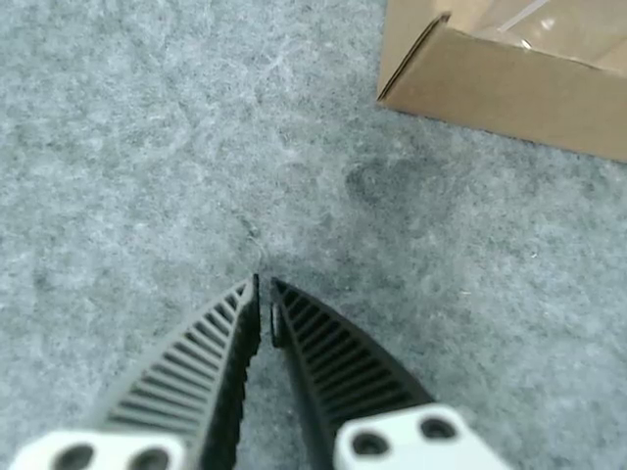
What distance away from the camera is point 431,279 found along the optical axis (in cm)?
15.1

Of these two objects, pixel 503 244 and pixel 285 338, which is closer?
pixel 285 338

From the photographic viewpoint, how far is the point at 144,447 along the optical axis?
0.068 meters

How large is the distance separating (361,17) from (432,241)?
0.089m

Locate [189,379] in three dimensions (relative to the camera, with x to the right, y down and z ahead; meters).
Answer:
(-0.024, 0.027, 0.088)

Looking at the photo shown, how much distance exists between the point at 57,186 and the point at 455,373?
14.2 centimetres

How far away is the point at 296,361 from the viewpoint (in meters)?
0.098

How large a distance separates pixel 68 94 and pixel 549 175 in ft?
0.559

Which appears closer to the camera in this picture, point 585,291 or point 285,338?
point 285,338

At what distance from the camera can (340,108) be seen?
0.521ft

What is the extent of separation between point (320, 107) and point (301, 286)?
0.211 feet

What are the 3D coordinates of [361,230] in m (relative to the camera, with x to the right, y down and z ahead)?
(0.017, -0.004, 0.151)

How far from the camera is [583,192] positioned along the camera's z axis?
164 millimetres

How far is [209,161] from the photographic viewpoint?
149 millimetres

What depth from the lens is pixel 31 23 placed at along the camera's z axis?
0.500 ft

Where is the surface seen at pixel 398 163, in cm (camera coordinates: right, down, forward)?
(3.1, -2.8, 15.7)

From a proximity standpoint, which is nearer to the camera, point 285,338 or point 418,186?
point 285,338

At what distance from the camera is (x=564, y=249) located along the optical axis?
0.159 meters

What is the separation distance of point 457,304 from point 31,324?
0.134 m

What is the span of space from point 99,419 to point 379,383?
0.170 ft

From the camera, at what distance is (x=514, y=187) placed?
0.161m
